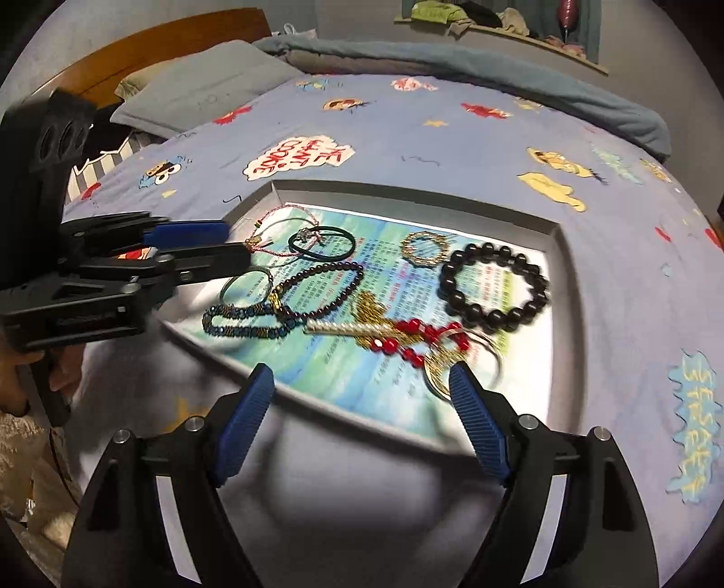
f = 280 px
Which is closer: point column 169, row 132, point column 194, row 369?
Point column 194, row 369
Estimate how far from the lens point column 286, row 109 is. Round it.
Approx. 22 inches
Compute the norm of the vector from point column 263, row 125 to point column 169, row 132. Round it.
Approx. 13 inches
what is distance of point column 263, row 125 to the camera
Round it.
Approx. 20 inches
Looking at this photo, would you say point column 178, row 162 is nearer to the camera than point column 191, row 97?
Yep
